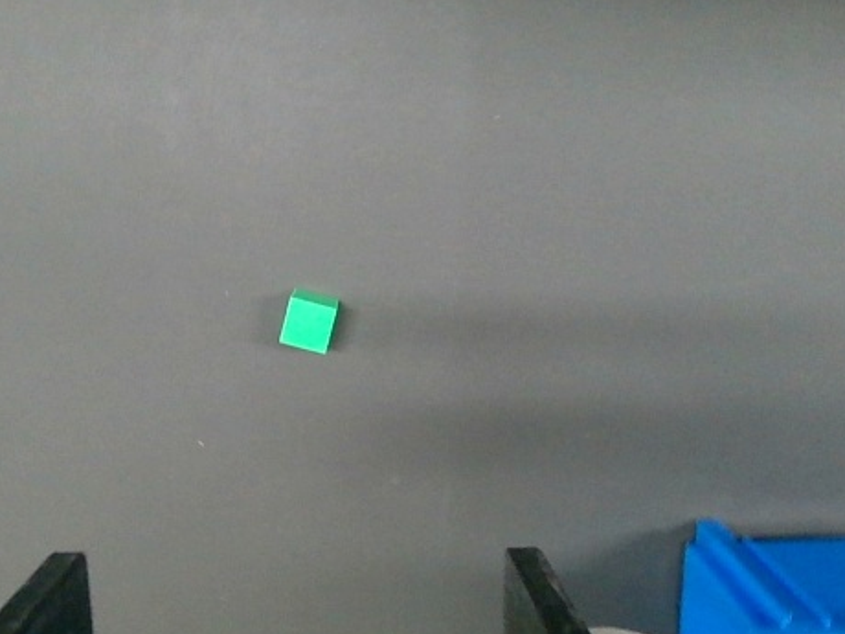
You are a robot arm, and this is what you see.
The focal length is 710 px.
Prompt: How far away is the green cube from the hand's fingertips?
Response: approx 37.7 cm

